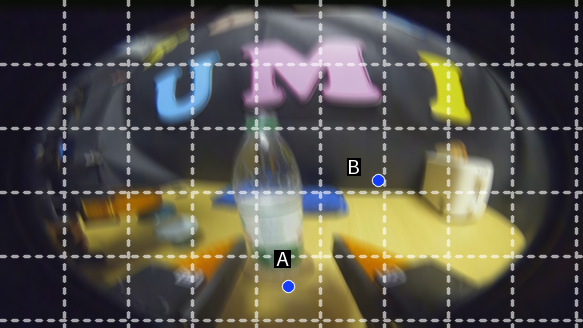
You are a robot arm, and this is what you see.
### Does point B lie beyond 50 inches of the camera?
no

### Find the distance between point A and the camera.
about 6.8 inches

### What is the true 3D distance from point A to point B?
about 21.0 inches

